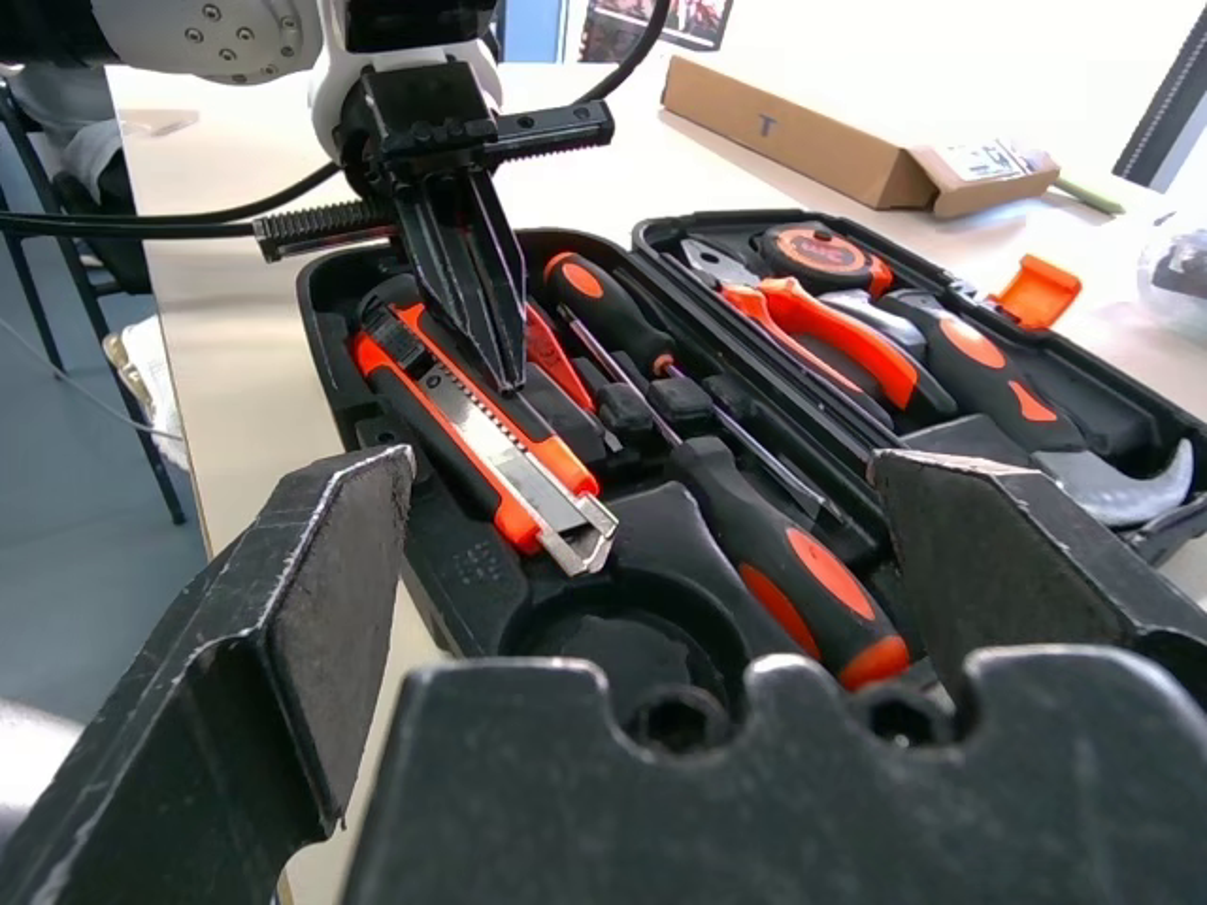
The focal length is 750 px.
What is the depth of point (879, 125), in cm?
53.7
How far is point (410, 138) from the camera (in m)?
0.225
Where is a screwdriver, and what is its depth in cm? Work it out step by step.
Pixel: (794, 575)
Edge pixels: (737, 572), (792, 523)
Size in pixels = √((792 − 737)² + (572 − 523)²) = 74 px
Physical size ≈ 2.1 cm
Depth = focal length × physical size / size in pixels = 750 × 2.1 / 74 = 21.3 cm
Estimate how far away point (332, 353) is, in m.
0.235
